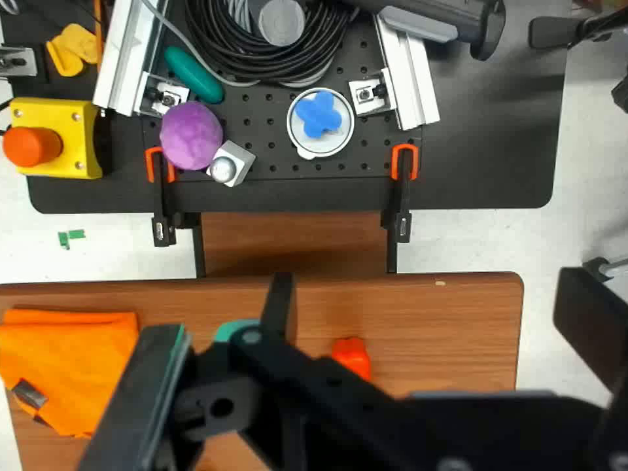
Locate a black bench with one point. Answer in JSON.
Answer:
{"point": [486, 143]}
Camera-to-surface at (553, 235) range, in mm? Answer in JSON.
Answer:
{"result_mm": 1281}
